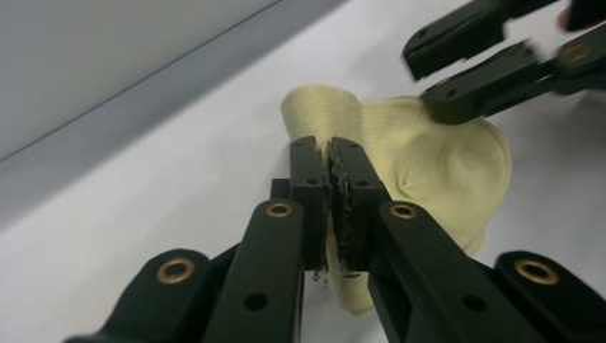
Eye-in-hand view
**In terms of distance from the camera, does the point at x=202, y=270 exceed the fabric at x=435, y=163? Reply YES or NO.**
NO.

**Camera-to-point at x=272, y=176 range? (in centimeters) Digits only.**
15.0

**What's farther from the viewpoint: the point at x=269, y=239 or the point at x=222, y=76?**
point at x=222, y=76

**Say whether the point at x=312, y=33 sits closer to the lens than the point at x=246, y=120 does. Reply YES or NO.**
NO.

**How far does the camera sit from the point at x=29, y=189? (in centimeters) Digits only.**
13.4

